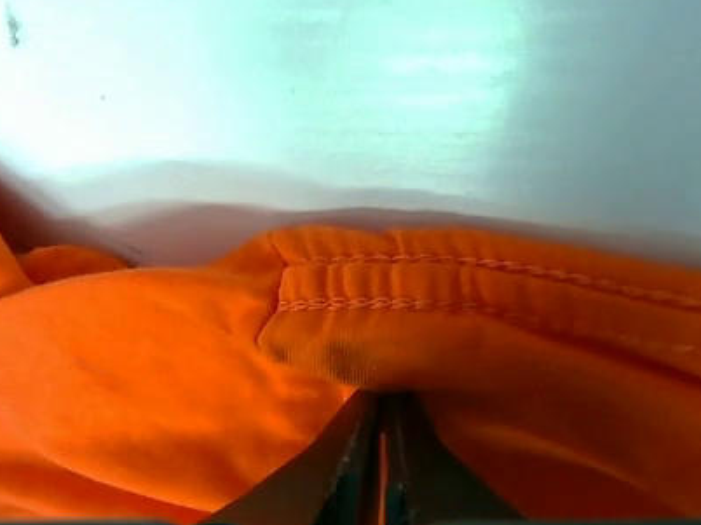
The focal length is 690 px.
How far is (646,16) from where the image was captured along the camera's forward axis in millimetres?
79

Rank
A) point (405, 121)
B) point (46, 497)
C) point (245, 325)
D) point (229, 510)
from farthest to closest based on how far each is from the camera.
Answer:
point (46, 497)
point (245, 325)
point (405, 121)
point (229, 510)

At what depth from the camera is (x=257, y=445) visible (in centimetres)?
16.1

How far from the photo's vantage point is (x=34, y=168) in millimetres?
164

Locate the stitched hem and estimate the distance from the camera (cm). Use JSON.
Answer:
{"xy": [546, 292], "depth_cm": 10.4}

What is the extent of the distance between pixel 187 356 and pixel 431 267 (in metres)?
0.07

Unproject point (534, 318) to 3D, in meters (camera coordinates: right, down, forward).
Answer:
(0.029, 0.009, 0.107)

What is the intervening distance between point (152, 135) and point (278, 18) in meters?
0.04

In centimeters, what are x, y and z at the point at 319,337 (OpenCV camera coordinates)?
(-0.5, 1.3, 12.4)

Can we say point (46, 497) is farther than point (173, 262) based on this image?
Yes

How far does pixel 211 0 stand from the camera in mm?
109

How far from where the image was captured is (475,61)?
0.09 metres

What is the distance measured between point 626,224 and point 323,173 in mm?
51

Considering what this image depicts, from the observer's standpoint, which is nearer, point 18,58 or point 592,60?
point 592,60

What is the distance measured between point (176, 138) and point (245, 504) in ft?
0.25

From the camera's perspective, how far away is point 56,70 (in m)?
0.14

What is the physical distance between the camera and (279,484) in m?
0.09

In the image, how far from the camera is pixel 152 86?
0.420ft
